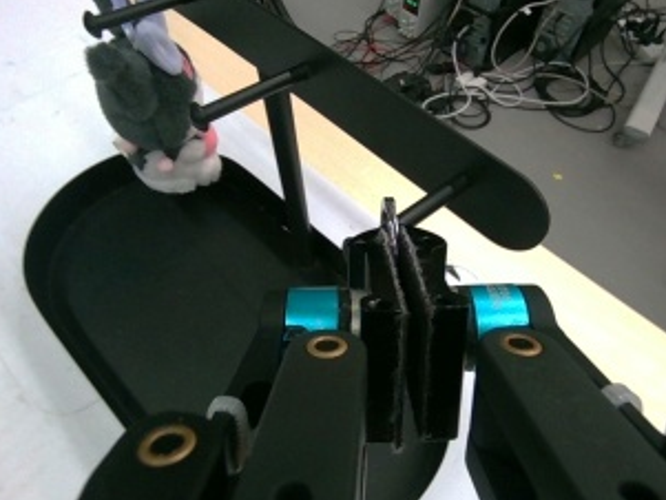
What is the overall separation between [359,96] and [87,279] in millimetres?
255

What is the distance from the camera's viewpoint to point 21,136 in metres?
0.398

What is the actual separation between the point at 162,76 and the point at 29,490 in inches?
8.86

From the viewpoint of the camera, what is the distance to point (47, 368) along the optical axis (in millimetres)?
287

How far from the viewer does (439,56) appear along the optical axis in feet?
4.870

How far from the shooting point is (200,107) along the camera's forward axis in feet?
0.455

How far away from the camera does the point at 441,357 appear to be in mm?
75

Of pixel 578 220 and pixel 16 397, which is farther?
pixel 578 220

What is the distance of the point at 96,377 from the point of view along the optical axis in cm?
27.7

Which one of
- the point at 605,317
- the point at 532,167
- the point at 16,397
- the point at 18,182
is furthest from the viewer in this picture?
the point at 532,167

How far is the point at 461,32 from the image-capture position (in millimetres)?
1431

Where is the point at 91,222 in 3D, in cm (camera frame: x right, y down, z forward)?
(-17.2, -2.0, 34.7)

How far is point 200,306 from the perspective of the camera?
0.311m

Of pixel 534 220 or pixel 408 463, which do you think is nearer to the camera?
pixel 534 220

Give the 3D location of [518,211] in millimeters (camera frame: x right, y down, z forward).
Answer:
(47, -10, 121)

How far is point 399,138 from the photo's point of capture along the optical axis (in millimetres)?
139

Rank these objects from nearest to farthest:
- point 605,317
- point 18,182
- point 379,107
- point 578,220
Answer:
point 379,107 → point 605,317 → point 18,182 → point 578,220

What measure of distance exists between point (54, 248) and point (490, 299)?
1.070 feet

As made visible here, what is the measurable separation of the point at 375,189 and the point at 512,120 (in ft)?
3.716

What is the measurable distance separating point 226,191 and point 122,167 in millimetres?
75

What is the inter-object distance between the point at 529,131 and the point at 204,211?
1.222 metres

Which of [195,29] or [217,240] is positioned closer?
[217,240]

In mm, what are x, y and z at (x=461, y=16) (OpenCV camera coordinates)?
(380, -692, 1412)
